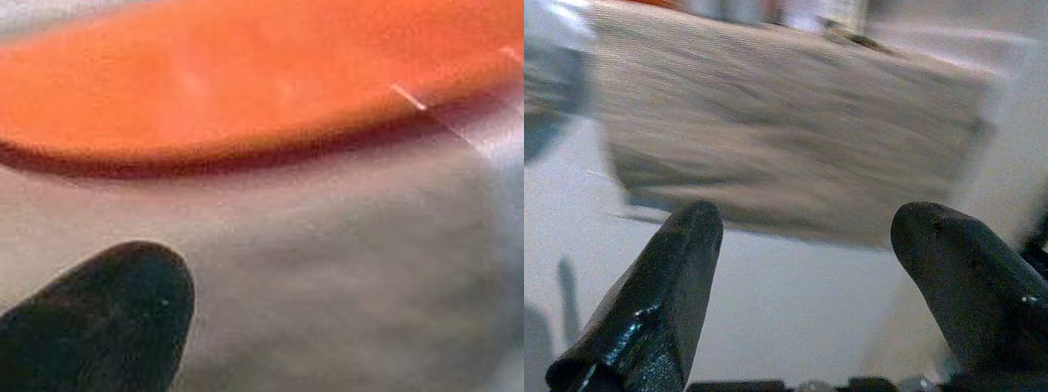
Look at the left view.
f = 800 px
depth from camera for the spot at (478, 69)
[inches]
8.8 inches

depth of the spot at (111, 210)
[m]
0.221 metres

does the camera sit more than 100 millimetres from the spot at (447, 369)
yes

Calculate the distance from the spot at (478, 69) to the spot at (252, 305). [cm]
9.2 centimetres

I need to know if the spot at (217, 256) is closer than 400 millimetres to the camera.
yes

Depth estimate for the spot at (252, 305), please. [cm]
20.9 centimetres

